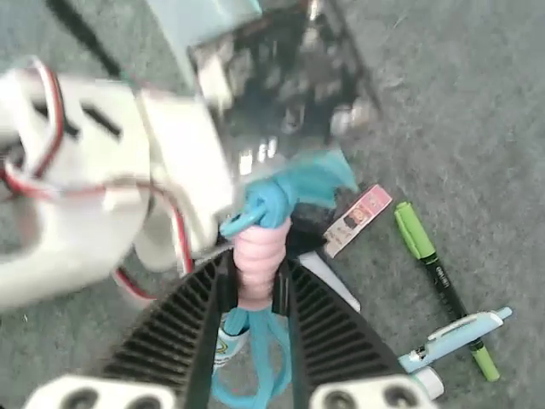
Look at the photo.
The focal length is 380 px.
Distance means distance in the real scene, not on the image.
Query: Measure how far the spot at pixel (x=474, y=351) and the spot at pixel (x=33, y=356) are from each other.
Result: about 11.6 in
Query: the spot at pixel (x=33, y=356) vs the spot at pixel (x=530, y=296), which is further away
Result: the spot at pixel (x=530, y=296)
Query: Check if the spot at pixel (x=149, y=79) is closer to camera than the spot at pixel (x=302, y=371). Reply YES or NO.
Result: NO
Query: Of the two, the spot at pixel (x=474, y=351) and the spot at pixel (x=364, y=329), which one is farther back?
Result: the spot at pixel (x=474, y=351)
